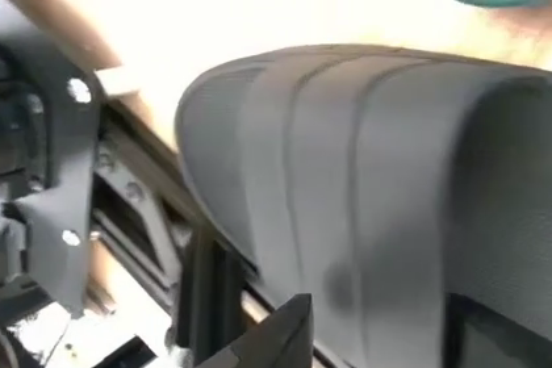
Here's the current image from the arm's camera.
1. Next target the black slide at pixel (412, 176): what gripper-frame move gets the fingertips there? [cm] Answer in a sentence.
Your fingertips get to the black slide at pixel (412, 176) if you move the hand 0.4 cm to the right, 3.8 cm up and 1.5 cm back.
